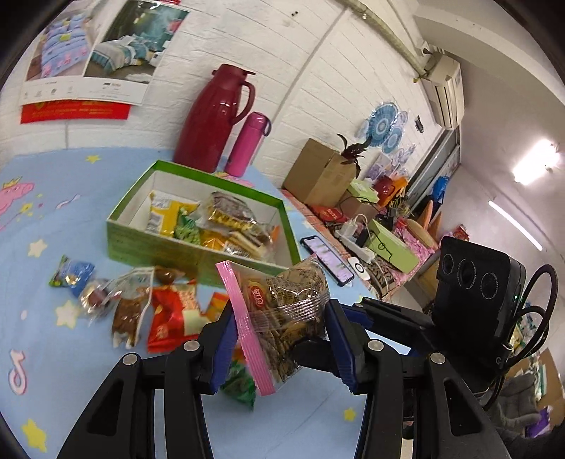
closest to cam between the spot at pixel (414,319) and the spot at pixel (139,284)? Reply in plain English. Answer: That's the spot at pixel (414,319).
Estimate the distance from the camera to the green box seen at (198,254). Answer in mm. Reply in plain English. Answer: About 252 mm.
Say the depth of the spot at pixel (372,127). Answer in mm. Reply in plain English. Answer: 983 mm from the camera.
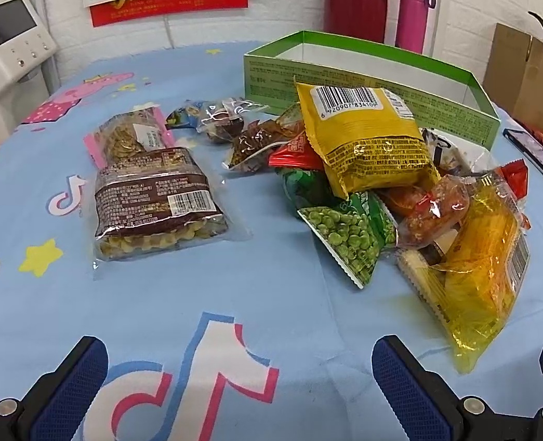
closest to cam between the pink bottle seen at (413,16) and the green pea packet seen at (348,235)? Reply in plain English. Answer: That's the green pea packet.
Estimate the distance from the camera to the yellow bag seen at (364,136). Answer in mm. Reply in plain English. Answer: About 184 mm.
Say the depth of the spot at pixel (467,61). Answer in mm. Reply in plain English. Answer: 707 mm from the camera.
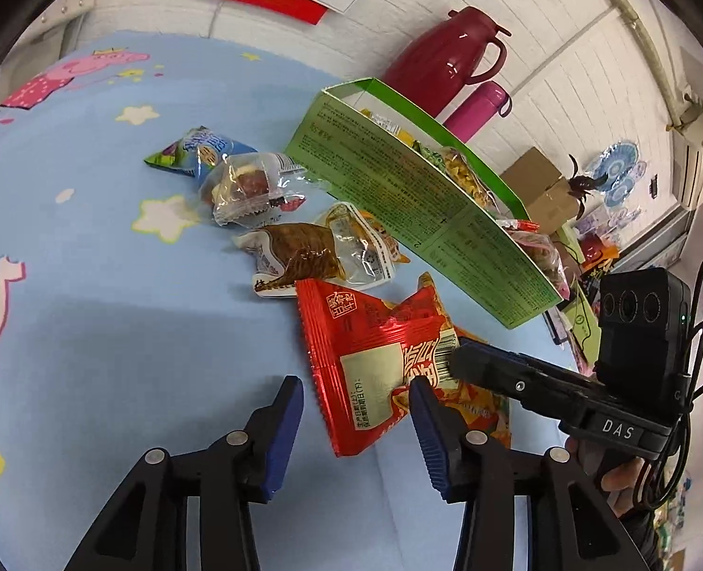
closest to cam between the spot at pixel (505,254) and the spot at pixel (502,389)? Reply in plain English. Answer: That's the spot at pixel (502,389).
Estimate the distance from the camera to the red snack packet seen at (369,354). Answer in mm. Reply in plain English. Answer: About 126 mm.
Say the depth of the brown cake seen at (252,190). Answer in mm. Reply in plain English. Answer: 129 mm from the camera.
